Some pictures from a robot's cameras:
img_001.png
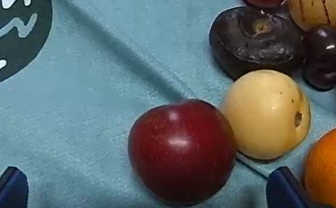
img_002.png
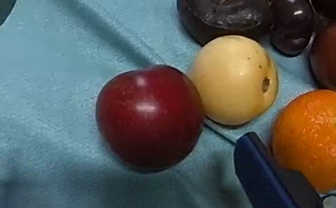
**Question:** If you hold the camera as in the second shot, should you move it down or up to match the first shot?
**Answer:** Up.

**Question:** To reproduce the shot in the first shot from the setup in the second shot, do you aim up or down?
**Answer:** Up.

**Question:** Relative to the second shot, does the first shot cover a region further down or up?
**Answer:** Up.

